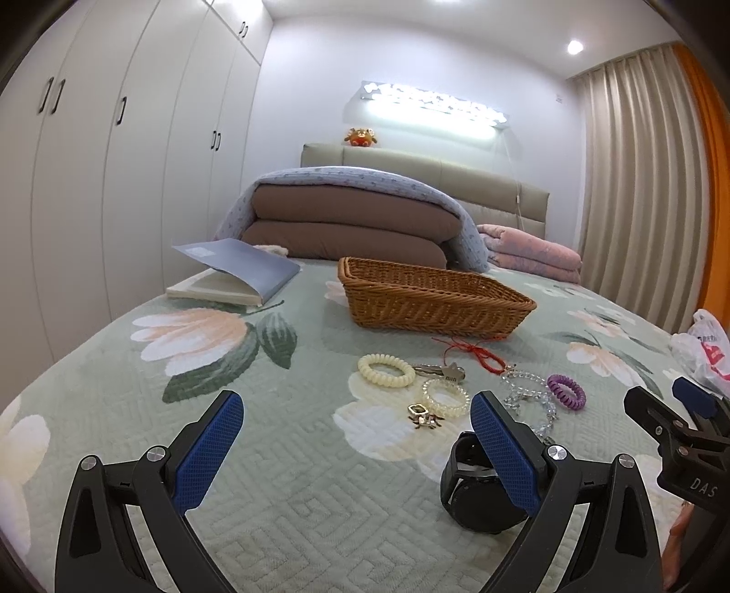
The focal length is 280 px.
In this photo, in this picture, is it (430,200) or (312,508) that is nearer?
(312,508)

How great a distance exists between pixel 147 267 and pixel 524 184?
249.1 centimetres

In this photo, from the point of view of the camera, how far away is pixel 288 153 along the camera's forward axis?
1.824m

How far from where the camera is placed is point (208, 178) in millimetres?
1413

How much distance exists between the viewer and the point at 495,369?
284mm

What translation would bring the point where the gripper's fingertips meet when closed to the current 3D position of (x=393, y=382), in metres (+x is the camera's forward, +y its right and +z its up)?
(0.112, 0.031, -0.028)

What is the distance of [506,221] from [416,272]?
1705 mm

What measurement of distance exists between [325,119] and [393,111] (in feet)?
1.676

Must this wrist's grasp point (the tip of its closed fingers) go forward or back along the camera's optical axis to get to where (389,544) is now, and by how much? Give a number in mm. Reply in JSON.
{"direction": "back", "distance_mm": 24}

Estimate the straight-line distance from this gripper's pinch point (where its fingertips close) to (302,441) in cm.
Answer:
7.5

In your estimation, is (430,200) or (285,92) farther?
(285,92)

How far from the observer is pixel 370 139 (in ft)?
5.659

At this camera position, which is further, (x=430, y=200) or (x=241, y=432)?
(x=430, y=200)

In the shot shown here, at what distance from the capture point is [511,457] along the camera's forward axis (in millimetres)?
70

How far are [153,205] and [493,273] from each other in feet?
5.076

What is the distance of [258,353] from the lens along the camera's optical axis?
0.882 feet

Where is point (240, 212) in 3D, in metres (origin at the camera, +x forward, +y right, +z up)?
(0.745, -0.350, 0.293)

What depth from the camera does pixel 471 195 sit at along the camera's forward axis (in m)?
1.732

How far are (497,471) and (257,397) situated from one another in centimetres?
18.4

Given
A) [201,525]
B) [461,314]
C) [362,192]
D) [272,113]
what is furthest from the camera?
[272,113]

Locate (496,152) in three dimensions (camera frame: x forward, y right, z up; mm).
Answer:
(1767, 1077, 1255)

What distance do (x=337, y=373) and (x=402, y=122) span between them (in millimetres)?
2109

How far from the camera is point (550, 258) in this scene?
4.177 feet

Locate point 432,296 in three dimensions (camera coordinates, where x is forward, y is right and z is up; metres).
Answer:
(0.319, 0.085, 0.018)

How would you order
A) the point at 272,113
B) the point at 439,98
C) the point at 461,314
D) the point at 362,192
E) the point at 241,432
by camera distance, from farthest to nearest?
the point at 272,113, the point at 439,98, the point at 362,192, the point at 461,314, the point at 241,432

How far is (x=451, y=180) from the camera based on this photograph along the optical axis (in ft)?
5.590

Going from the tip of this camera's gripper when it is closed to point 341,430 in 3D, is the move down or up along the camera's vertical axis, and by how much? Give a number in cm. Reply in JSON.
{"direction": "down", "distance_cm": 4.9}
